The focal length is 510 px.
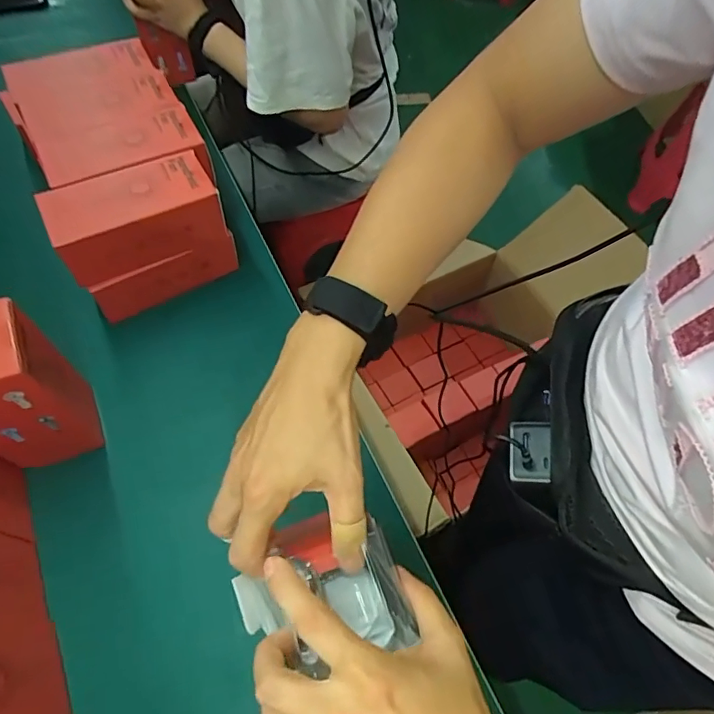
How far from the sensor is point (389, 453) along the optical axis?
93.4 centimetres

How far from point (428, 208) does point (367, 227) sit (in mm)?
42

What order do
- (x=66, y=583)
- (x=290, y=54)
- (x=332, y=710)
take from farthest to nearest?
(x=290, y=54) → (x=66, y=583) → (x=332, y=710)

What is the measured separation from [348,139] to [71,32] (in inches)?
20.12

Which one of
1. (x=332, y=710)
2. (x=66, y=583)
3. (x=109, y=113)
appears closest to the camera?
(x=332, y=710)

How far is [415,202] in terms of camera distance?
0.324 meters

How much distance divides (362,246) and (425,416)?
0.727 m

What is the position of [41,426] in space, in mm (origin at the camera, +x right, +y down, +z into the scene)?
(-308, 68, 496)

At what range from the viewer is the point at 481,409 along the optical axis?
1.020 metres

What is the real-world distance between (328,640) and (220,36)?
32.45 inches

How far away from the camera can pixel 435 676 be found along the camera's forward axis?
0.876ft

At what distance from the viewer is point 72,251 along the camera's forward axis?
20.99 inches

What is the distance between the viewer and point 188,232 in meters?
0.597

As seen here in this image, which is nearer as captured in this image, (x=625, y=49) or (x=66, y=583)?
(x=625, y=49)

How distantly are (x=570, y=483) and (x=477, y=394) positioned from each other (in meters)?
0.649

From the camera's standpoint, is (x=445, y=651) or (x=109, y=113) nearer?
(x=445, y=651)

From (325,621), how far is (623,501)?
213 millimetres

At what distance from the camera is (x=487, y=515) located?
0.824 meters

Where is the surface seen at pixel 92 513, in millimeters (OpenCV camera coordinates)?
(-301, 178, 578)

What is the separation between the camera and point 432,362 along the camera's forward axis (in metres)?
1.227

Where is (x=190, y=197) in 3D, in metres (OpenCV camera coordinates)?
(-0.185, -0.176, 0.561)

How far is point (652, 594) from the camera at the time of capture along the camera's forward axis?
1.266 feet

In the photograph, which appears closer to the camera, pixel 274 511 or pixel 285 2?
pixel 274 511
